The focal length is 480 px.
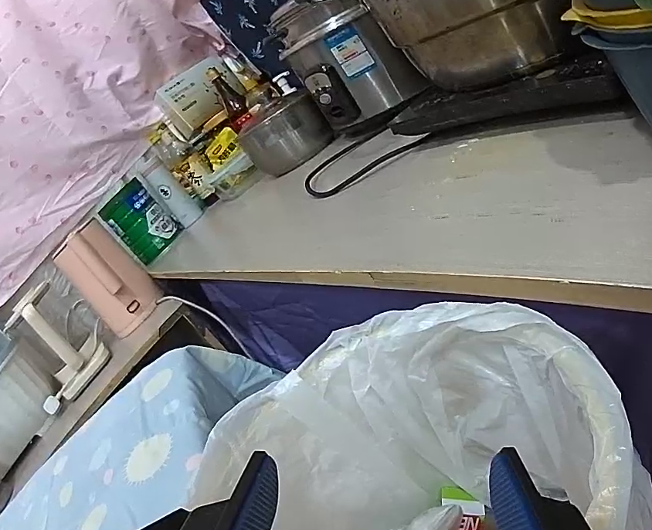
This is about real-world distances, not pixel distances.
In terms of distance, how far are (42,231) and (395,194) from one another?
956 millimetres

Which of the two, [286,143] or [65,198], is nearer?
[286,143]

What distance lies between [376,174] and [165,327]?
1.679 feet

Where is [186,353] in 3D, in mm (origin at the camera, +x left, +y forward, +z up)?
(181, 592, -108)

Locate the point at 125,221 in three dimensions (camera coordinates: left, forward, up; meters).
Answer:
(0.464, 1.042, 0.113)

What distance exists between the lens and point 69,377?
34.78 inches

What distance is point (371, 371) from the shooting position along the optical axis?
307mm

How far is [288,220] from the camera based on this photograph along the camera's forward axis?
614 millimetres

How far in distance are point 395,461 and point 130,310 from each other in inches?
30.13

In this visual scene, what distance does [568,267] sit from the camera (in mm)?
231

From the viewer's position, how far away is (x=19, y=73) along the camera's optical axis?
0.960 meters

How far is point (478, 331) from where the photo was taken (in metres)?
0.250

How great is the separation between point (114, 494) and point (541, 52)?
0.587 meters

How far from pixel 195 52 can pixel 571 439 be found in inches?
53.54

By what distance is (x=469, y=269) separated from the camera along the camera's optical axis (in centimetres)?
28.5

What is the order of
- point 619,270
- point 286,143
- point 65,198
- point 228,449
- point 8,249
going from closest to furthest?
point 619,270, point 228,449, point 286,143, point 8,249, point 65,198

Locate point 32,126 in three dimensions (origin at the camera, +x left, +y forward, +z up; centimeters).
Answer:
(72.9, 99.2, 36.9)

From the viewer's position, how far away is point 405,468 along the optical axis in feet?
1.124

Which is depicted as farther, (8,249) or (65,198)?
(65,198)

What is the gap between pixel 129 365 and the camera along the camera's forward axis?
32.09 inches

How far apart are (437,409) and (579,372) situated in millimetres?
143

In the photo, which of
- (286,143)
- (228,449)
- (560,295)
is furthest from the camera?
(286,143)

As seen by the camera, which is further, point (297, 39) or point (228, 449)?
point (297, 39)
